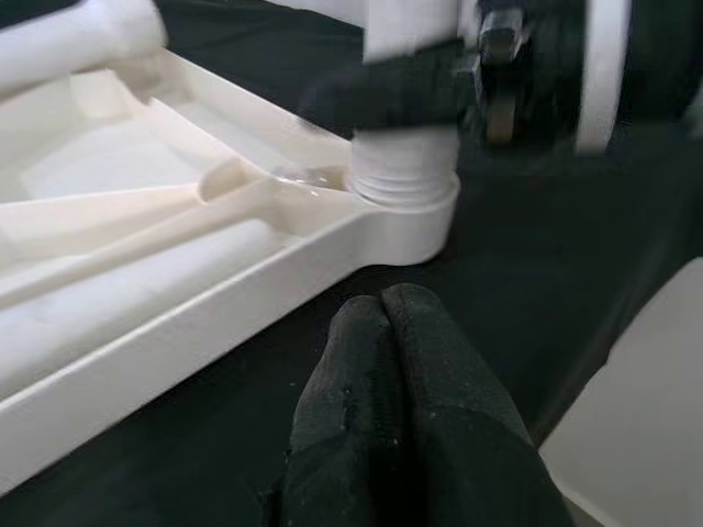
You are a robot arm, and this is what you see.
(1) What's farther from the viewpoint: pixel x=390, y=265 or pixel x=321, y=405?
(A) pixel x=390, y=265
(B) pixel x=321, y=405
Solution: (A)
(2) What is the distance between the camera and pixel x=341, y=312?
(A) 5 inches
(B) 8 inches
(C) 3 inches
Solution: (C)
(3) depth from camera for pixel x=441, y=78
(A) 2 inches
(B) 7 inches
(C) 3 inches
(D) 1 inch
Solution: (B)
(4) I'm wondering how far pixel x=231, y=198 is from pixel x=321, y=405.
(A) 15 inches
(B) 7 inches
(C) 3 inches
(D) 32 inches
Solution: (B)
(5) Which of these is closer to the viewer: pixel x=62, y=94 or pixel x=365, y=234?
(A) pixel x=62, y=94
(B) pixel x=365, y=234
Solution: (B)
